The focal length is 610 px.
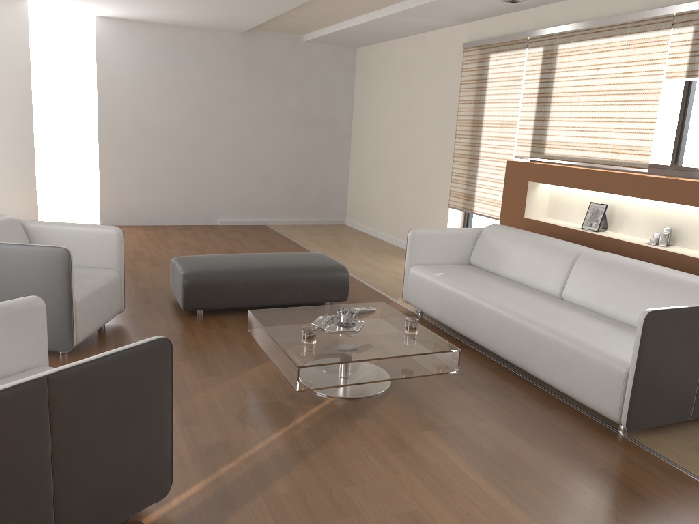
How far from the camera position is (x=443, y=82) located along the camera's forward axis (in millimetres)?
6550

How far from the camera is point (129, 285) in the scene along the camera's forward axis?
5.05 metres

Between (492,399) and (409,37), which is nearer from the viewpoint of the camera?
(492,399)

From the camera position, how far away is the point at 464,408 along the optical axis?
3.16 metres

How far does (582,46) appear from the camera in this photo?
4717 millimetres

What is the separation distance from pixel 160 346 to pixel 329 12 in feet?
17.5

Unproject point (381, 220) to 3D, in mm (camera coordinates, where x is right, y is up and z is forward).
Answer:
(419, 545, 7993)

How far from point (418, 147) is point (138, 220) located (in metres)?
3.71

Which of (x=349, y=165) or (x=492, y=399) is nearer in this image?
(x=492, y=399)

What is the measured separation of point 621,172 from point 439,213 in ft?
7.97

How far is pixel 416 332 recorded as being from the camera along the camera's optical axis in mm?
3361

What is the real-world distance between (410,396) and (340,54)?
6.34 meters

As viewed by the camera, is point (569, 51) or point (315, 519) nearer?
point (315, 519)

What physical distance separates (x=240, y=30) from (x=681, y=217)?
221 inches

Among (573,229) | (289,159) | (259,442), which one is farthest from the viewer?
(289,159)

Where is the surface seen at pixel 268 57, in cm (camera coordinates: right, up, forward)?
(-108, 272, 806)

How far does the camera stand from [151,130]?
25.2 feet

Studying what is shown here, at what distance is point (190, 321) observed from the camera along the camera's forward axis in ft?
14.0

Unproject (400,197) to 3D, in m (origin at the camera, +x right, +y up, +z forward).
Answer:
(0.63, 0.80, 7.50)

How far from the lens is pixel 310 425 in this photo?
2.88m

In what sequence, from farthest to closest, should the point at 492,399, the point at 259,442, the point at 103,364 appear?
the point at 492,399 → the point at 259,442 → the point at 103,364

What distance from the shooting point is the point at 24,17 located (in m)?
6.87

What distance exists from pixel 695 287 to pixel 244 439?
2.47 m
